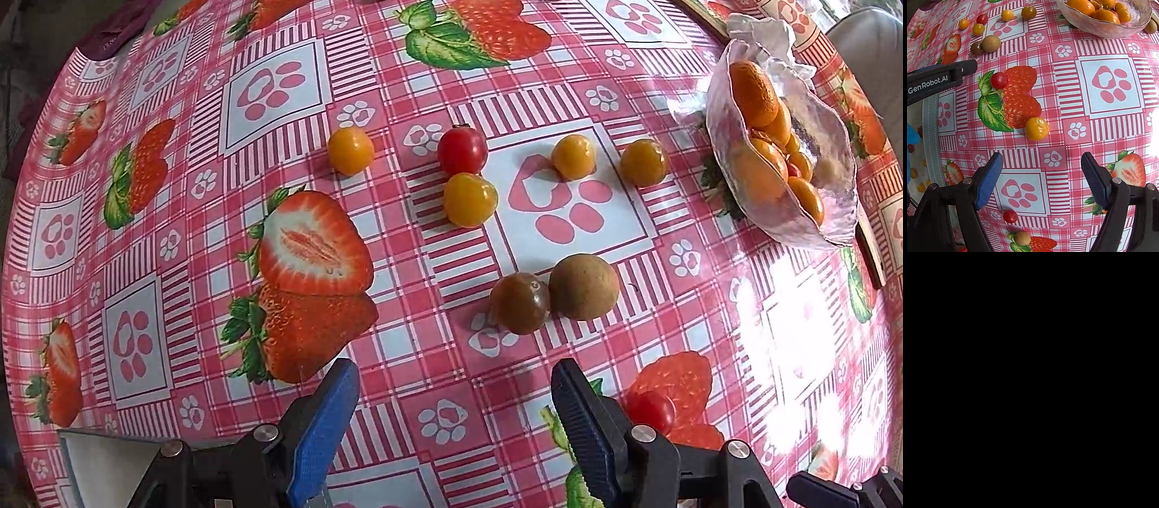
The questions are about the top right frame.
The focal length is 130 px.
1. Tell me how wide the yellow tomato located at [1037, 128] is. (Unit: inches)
I'd say 1.0 inches.
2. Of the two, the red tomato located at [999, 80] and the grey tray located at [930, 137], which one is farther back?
The grey tray lies farther out.
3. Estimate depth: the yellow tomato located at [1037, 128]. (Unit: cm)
Maybe 12.5 centimeters.
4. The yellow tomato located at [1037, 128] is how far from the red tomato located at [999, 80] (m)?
Around 0.070 meters.
